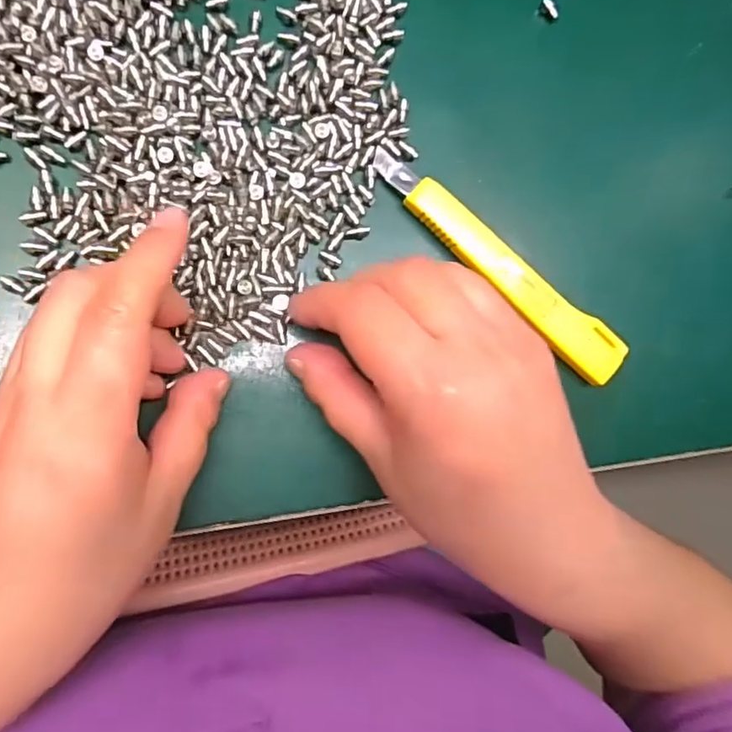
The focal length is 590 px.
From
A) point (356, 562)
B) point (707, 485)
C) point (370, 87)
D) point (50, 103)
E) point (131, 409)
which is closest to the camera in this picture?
point (131, 409)

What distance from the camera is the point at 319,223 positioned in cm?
24.0

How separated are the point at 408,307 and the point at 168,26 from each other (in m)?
0.16

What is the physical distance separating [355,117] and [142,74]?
0.09 metres

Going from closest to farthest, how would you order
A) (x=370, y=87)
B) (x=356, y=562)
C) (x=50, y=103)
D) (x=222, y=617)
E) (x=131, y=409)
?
(x=131, y=409) → (x=50, y=103) → (x=370, y=87) → (x=222, y=617) → (x=356, y=562)

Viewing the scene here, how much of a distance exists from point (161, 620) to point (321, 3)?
28.0 cm

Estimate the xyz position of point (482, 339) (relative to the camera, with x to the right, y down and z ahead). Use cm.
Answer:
(3.7, -0.9, 18.9)

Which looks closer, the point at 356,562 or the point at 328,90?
the point at 328,90

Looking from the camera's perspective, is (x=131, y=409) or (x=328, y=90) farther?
(x=328, y=90)

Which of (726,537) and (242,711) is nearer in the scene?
(242,711)

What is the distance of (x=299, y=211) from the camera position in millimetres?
238

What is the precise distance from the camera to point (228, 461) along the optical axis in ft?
0.77

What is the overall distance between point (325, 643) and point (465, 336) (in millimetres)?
155

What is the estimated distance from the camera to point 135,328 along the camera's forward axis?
16.7 cm

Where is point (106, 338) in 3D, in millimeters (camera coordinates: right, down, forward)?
(-74, -8, 163)

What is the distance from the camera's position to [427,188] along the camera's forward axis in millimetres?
242

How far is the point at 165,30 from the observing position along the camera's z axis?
232mm

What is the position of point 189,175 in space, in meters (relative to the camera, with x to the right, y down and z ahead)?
(-0.072, -0.077, 0.230)

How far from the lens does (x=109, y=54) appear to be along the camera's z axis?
22.6 cm

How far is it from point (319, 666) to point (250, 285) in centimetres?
15.7

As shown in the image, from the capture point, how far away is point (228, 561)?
0.39m

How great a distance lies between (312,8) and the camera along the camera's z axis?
24.3cm

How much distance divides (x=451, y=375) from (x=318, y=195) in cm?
10.3
